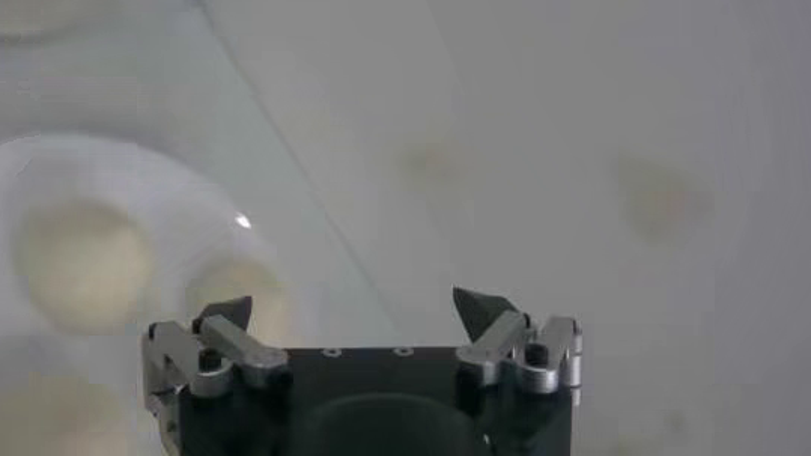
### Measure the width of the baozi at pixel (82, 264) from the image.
About 8.5 centimeters

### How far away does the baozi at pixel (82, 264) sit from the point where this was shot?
About 31.9 centimeters

